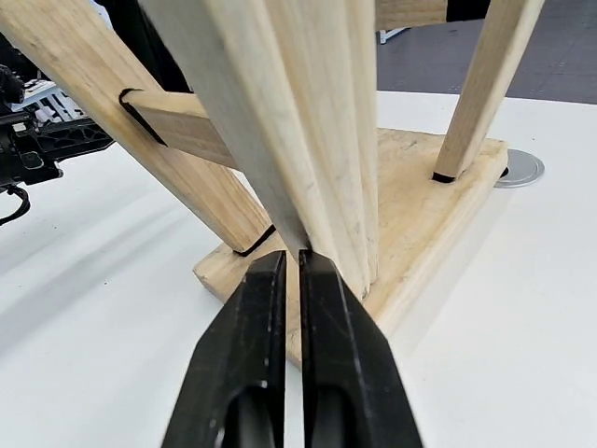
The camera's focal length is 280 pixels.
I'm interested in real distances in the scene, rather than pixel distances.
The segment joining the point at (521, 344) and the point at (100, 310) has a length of 31.6 centimetres.
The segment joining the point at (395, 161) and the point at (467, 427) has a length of 19.8 centimetres.
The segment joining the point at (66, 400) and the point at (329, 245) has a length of 23.4 centimetres.
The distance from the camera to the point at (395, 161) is 25.2 centimetres.
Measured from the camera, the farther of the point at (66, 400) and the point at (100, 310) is the point at (100, 310).
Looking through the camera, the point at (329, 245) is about 10.2 centimetres away.
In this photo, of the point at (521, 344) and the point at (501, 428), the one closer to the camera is the point at (501, 428).
